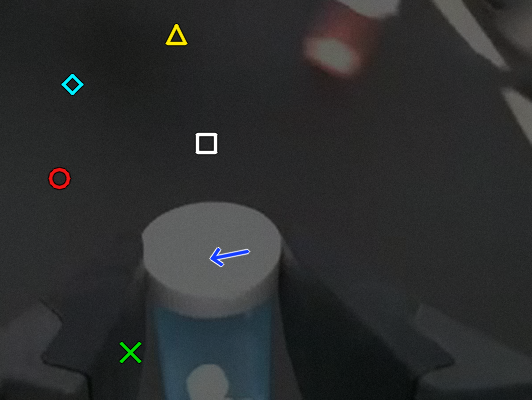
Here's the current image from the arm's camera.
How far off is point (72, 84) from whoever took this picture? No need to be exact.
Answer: 33 centimeters
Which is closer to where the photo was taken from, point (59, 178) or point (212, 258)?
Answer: Point (212, 258)
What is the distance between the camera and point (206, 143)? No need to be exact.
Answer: 33 centimeters
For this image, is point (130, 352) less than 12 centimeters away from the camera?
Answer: Yes
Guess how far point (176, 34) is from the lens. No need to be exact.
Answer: 36 centimeters
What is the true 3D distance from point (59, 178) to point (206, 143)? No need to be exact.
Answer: 9 centimeters
